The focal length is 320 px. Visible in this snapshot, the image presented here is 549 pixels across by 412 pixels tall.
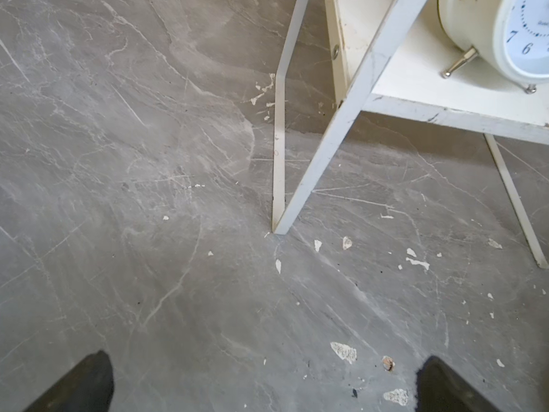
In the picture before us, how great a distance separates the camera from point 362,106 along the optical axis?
0.531 ft

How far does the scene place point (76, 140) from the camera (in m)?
0.288

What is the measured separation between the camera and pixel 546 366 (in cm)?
29.7

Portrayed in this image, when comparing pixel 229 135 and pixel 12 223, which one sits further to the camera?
pixel 229 135

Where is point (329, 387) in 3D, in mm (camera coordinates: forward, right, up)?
(247, 41, -127)

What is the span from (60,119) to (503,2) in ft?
1.126

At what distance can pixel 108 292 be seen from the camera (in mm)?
238

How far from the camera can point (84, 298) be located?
0.762ft

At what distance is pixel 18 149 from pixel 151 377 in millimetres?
220

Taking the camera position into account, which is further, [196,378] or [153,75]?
[153,75]

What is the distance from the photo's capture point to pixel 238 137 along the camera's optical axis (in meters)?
0.335

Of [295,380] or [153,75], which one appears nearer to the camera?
[295,380]

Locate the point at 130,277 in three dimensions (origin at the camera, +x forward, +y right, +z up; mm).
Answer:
(247, -114, -52)

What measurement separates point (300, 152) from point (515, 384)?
26.7 cm

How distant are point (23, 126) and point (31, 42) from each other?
0.374 ft

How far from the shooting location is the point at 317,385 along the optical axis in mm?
245

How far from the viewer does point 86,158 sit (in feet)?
0.928

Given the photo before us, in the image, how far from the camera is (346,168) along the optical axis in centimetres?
35.1

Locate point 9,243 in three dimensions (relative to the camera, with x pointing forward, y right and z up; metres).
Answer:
(0.236, -0.205, -0.027)

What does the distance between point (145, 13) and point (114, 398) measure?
402mm

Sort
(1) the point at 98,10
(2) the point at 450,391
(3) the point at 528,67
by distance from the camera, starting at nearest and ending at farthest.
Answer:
(2) the point at 450,391 → (3) the point at 528,67 → (1) the point at 98,10

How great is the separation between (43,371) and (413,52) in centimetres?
29.9

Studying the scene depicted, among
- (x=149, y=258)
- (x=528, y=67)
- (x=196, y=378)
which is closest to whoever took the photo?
(x=528, y=67)
